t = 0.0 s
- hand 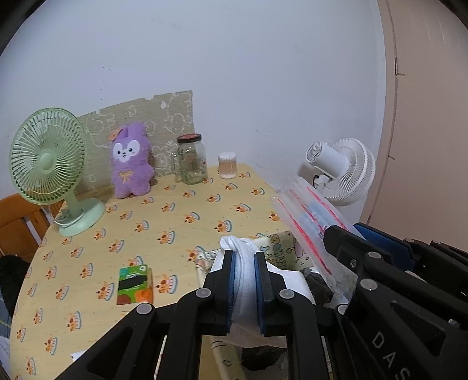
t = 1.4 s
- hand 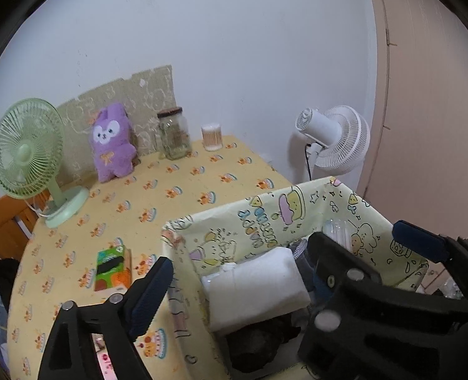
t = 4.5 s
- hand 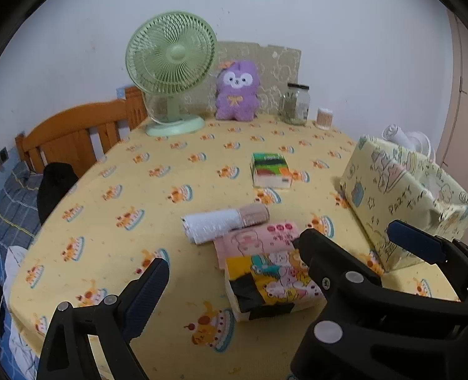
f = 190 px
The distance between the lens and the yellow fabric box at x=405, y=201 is 0.129 m.
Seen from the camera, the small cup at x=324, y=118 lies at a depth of 0.567 m.
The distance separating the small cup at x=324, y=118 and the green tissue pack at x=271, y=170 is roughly 0.444 m.
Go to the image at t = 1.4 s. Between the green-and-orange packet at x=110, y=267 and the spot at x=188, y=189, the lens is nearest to the green-and-orange packet at x=110, y=267.
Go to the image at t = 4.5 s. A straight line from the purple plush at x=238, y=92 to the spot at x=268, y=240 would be 0.501 m long.
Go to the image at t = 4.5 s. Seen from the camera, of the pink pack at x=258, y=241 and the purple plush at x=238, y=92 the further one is the purple plush.
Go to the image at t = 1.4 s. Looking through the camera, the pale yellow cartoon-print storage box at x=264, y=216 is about 0.189 m away.
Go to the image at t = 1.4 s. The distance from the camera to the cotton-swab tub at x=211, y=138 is 0.532 m.
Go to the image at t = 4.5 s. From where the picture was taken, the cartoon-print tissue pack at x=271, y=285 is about 0.125 m away.
